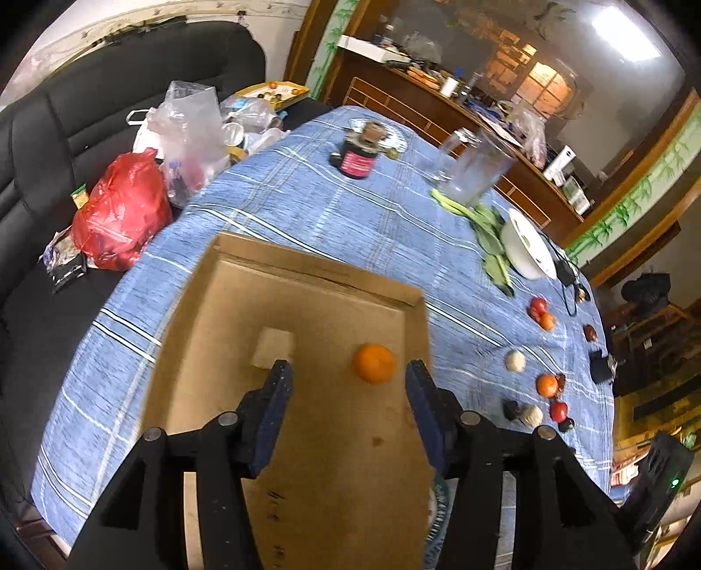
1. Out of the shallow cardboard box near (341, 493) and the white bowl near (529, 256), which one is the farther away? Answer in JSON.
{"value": "white bowl"}
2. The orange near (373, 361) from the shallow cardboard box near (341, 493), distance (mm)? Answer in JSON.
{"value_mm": 114}
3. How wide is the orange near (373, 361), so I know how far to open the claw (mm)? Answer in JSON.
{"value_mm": 35}
